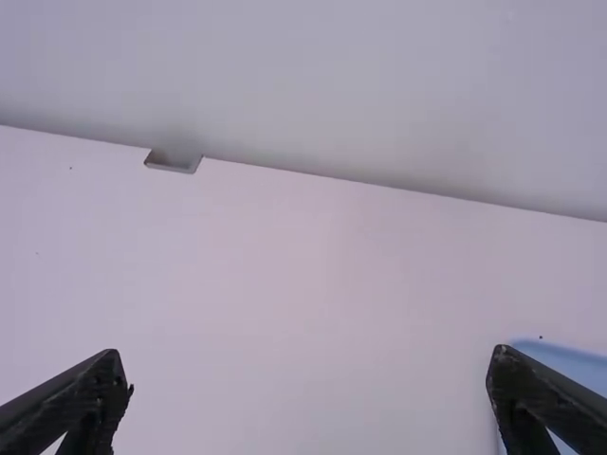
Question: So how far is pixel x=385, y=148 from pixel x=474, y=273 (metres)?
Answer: 0.167 meters.

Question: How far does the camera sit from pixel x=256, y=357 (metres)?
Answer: 0.311 meters.

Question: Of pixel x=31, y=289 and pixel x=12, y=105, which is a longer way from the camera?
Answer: Pixel x=12, y=105.

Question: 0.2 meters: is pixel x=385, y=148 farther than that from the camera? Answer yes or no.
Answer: Yes.

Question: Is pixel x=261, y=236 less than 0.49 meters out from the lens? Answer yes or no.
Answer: Yes.

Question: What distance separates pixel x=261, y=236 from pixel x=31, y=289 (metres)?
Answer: 0.215 meters.

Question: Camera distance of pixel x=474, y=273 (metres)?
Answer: 0.372 meters.

